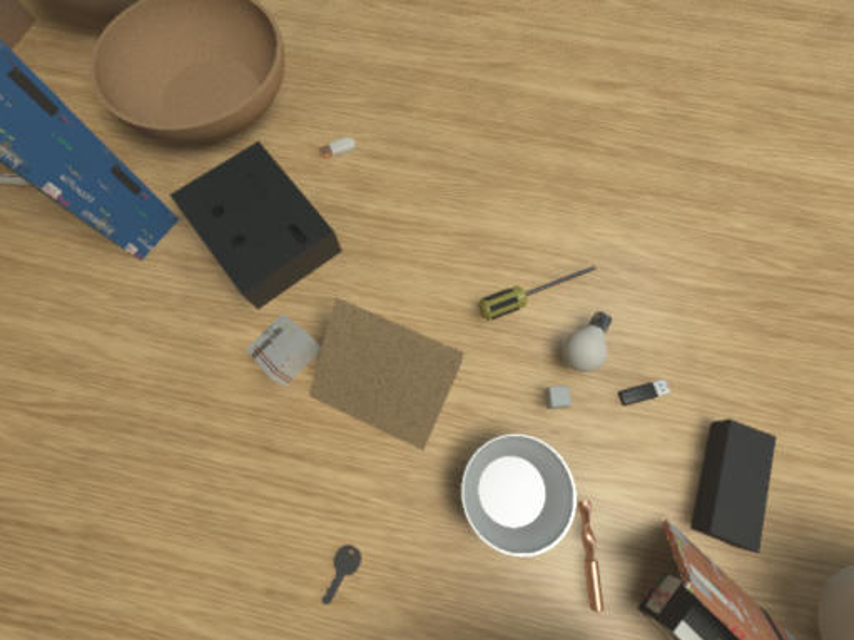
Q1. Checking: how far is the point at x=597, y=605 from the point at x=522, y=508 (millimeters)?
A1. 86 millimetres

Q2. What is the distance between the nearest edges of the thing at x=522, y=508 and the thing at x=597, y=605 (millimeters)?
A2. 22 millimetres

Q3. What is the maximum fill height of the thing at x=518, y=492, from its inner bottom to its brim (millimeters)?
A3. 29 millimetres

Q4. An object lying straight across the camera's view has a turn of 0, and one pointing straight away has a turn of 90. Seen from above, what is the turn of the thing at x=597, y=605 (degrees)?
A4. 89°

